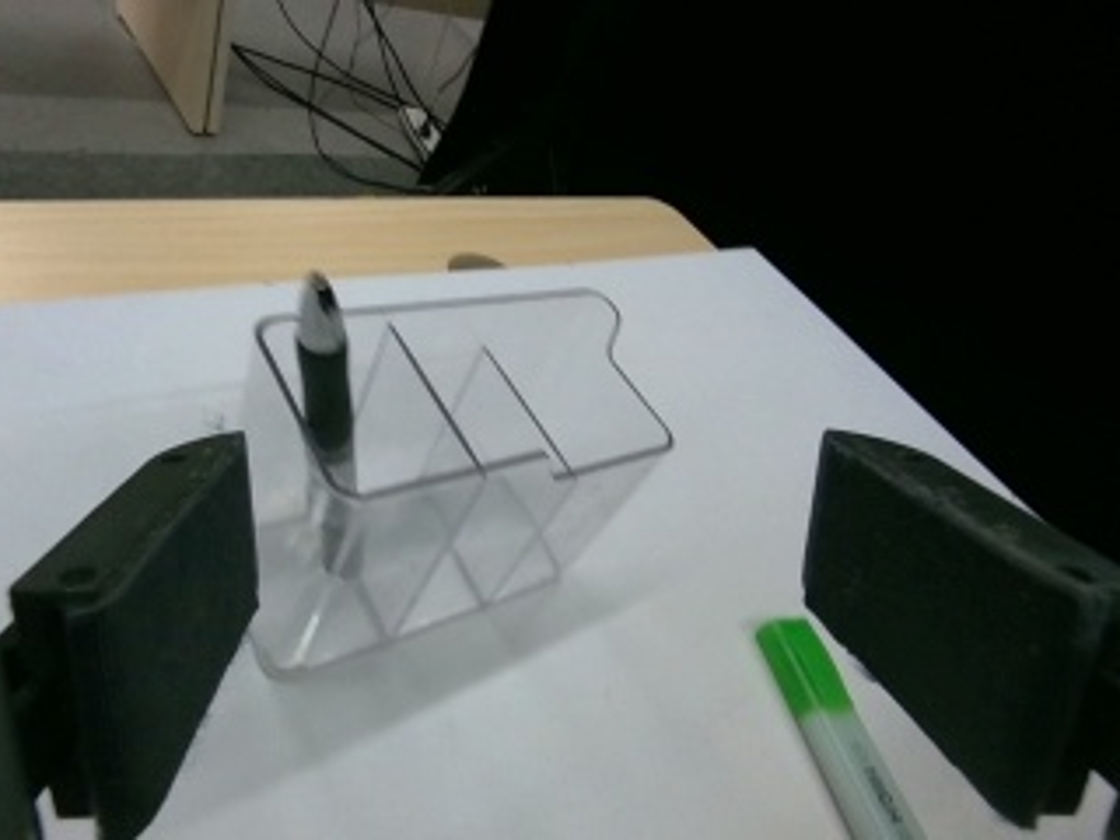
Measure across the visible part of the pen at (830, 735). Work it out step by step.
True size ≈ 2.2 cm
Edges: (810, 747), (859, 721)
Size in pixels = √((859 - 810)² + (747 - 721)²) = 55 px
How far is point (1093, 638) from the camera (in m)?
0.063
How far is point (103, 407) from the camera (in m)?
0.289
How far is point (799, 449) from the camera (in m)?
0.433
